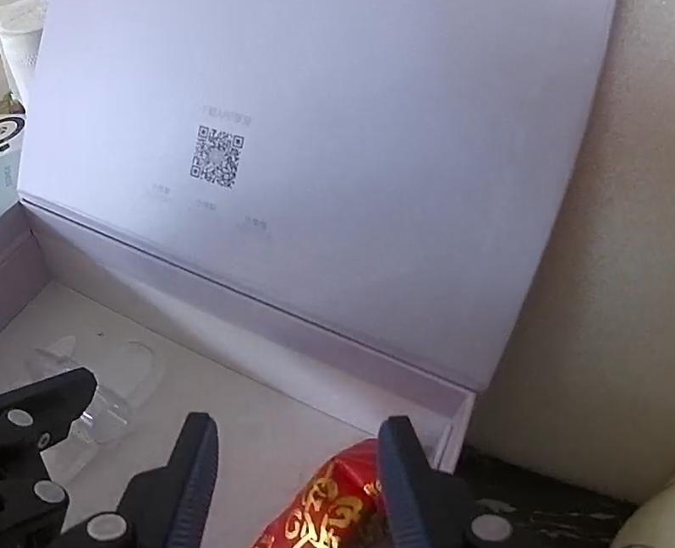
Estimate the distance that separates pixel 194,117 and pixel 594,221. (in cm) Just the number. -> 14
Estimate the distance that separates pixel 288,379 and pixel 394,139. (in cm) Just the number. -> 11
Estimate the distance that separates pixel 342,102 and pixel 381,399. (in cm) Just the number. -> 10
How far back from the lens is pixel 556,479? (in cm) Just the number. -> 20
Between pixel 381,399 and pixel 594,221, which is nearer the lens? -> pixel 594,221
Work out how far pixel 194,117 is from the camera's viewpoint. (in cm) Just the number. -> 17
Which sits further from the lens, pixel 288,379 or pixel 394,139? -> pixel 288,379
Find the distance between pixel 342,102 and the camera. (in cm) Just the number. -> 16
